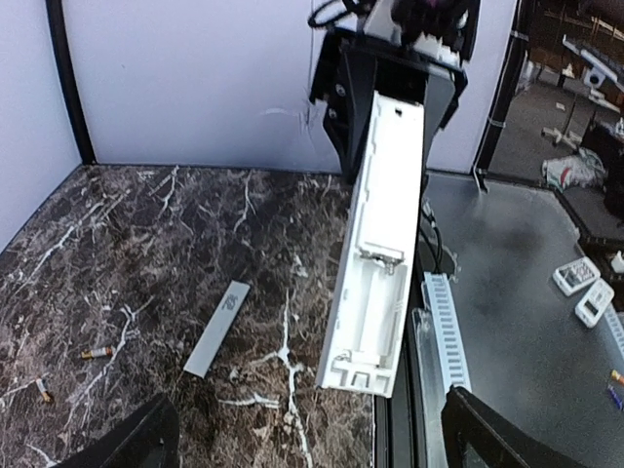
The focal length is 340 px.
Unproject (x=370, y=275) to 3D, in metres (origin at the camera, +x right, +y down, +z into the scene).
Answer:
(0.028, 0.017, 0.139)

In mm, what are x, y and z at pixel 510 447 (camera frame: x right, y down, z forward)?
(46, 47, 54)

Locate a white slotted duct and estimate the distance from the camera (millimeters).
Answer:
(444,322), 431 millimeters

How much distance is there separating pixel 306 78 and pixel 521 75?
1.508 ft

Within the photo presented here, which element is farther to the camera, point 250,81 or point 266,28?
point 250,81

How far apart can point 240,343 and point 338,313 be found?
305 mm

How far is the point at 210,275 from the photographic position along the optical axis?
0.485m

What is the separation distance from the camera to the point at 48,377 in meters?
0.327

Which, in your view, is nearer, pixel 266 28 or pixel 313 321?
pixel 313 321

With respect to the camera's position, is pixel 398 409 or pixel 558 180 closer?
pixel 398 409

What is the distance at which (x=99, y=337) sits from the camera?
0.386m

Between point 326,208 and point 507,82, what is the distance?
0.480m

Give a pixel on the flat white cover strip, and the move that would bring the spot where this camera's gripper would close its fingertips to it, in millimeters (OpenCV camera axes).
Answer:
(216,328), offset (-115, 66, 321)

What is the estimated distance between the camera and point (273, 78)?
64.2 cm

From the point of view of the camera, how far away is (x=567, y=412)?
311 millimetres

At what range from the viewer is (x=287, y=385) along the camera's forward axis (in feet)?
1.198

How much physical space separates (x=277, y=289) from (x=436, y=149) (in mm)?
504

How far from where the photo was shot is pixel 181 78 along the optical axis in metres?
0.650

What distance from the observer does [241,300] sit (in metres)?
0.448
